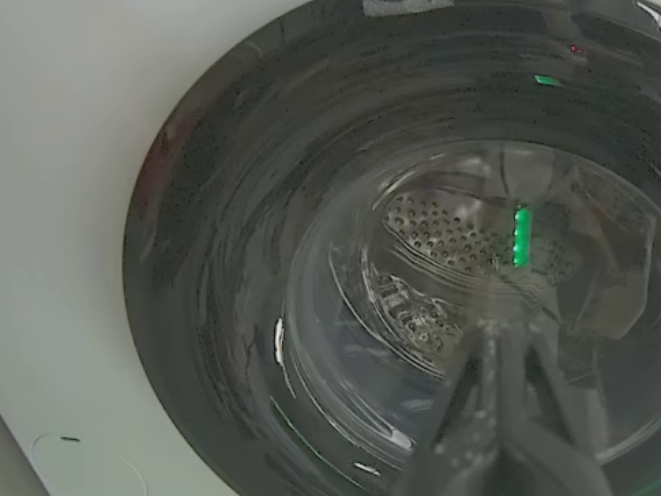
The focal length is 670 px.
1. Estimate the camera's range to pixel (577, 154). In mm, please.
387
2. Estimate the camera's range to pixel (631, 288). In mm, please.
446
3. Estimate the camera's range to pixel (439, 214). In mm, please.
471
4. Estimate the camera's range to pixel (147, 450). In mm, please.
677
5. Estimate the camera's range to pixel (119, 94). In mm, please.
476
